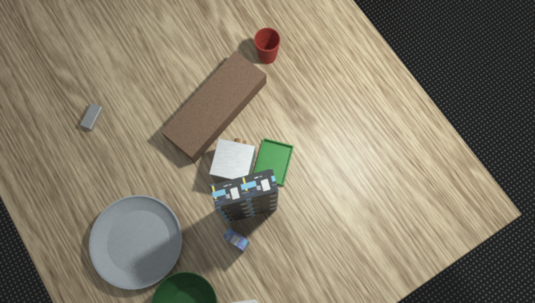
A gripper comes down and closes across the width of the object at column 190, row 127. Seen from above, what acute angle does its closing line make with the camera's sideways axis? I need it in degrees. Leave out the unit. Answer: 41
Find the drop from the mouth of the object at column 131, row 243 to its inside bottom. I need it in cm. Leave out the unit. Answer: 2.0
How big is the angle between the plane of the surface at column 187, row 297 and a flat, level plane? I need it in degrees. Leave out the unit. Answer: 0
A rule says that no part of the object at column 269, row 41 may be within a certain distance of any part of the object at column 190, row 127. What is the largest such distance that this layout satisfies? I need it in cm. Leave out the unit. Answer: 2.8
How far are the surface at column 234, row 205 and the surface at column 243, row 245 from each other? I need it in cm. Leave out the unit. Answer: 14.9
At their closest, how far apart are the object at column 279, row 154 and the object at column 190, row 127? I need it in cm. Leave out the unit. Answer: 8.3
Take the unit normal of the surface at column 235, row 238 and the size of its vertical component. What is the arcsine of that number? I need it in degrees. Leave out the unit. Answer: 90
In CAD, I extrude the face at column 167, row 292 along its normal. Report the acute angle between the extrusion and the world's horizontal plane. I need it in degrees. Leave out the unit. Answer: 39
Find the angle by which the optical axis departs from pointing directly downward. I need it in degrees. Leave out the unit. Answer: 15
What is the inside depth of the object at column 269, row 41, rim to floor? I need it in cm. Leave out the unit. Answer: 8.1
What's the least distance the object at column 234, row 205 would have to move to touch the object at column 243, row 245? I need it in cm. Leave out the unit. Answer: 1.8
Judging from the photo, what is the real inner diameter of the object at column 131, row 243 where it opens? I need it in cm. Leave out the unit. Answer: 18.7
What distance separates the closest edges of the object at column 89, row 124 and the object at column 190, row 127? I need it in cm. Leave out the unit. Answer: 16.1
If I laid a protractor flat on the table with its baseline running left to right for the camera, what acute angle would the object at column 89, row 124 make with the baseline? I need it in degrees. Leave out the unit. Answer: 69
